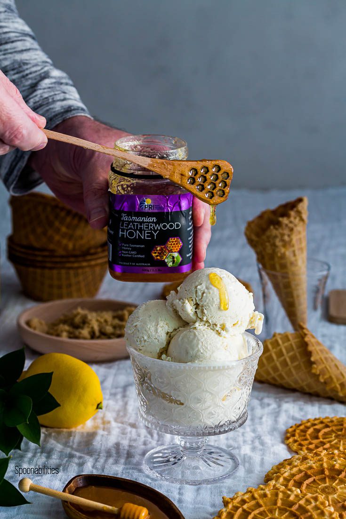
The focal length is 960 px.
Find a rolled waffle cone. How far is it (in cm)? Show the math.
Pixel: (284, 253)
Opposite edges: (277, 207), (296, 328)
Size in the image = √((296 − 277)² + (328 − 207)²) = 122 px
Real size ≈ 13.2 cm
Depth = focal length × real size / size in the image = 960 × 13.2 / 122 = 103.9 cm
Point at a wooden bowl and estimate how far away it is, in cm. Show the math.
Pixel: (72, 344)
Opposite edges: (17, 322), (124, 339)
Size in the image = √((124 − 17)² + (339 − 322)²) = 108 px
Real size ≈ 11.0 cm
Depth = focal length × real size / size in the image = 960 × 11.0 / 108 = 97.8 cm
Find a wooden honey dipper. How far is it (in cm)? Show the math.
Pixel: (176, 171)
Opposite edges: (44, 131), (228, 186)
Size in the image = √((228 − 44)² + (186 − 131)²) = 192 px
Real size ≈ 15.9 cm
Depth = focal length × real size / size in the image = 960 × 15.9 / 192 = 79.5 cm
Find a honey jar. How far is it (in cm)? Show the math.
Pixel: (149, 215)
Opposite edges: (146, 135), (151, 280)
Size in the image = √((151 − 146)² + (280 − 135)²) = 145 px
Real size ≈ 12.2 cm
Depth = focal length × real size / size in the image = 960 × 12.2 / 145 = 80.8 cm
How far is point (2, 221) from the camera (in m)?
1.464
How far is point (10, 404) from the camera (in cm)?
76.2
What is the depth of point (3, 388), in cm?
78.3
